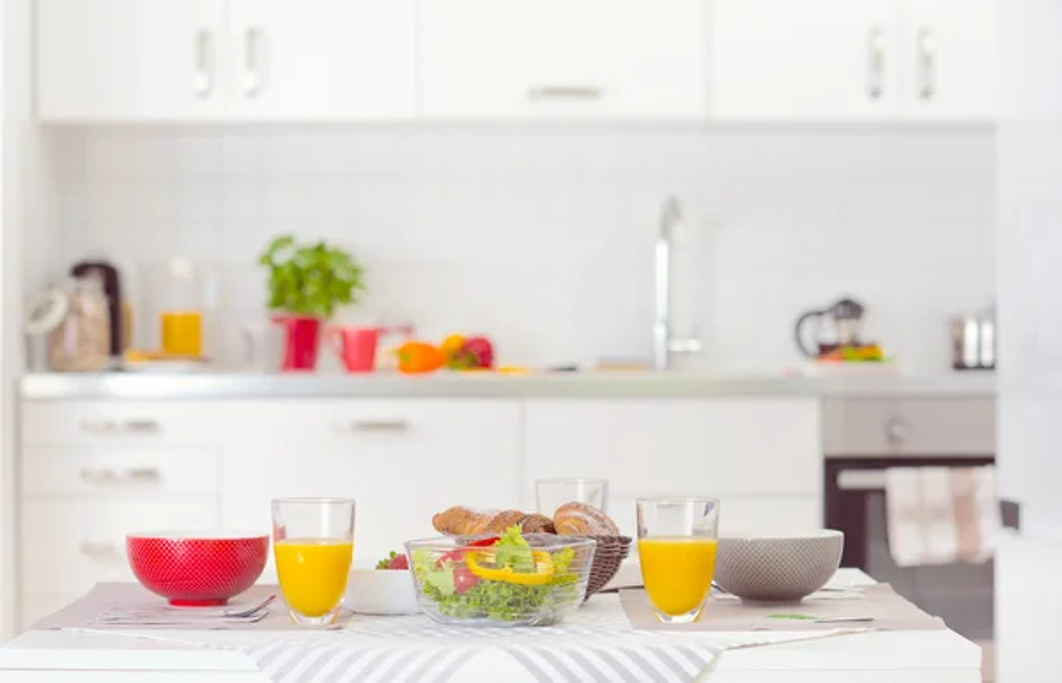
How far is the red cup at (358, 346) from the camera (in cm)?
372.7
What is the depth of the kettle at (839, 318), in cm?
381.2
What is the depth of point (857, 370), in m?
3.519
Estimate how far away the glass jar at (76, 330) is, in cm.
366.4
